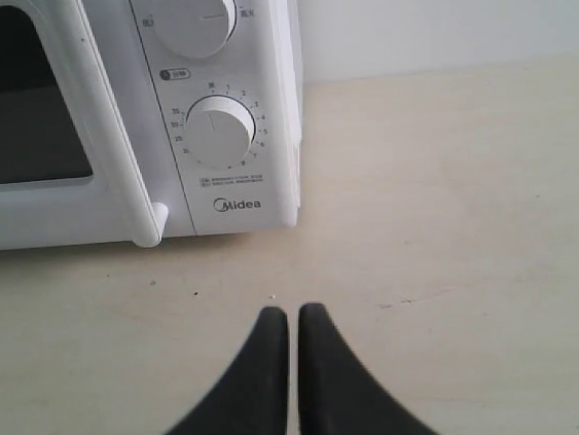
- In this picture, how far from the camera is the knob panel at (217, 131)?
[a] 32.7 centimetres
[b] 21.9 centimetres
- [a]
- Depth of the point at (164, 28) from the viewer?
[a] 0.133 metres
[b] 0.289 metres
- [b]
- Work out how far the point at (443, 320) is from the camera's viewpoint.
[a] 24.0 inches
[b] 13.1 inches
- [b]
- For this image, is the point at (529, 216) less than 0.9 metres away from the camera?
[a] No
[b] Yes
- [b]
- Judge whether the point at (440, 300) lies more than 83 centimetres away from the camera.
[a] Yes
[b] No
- [b]
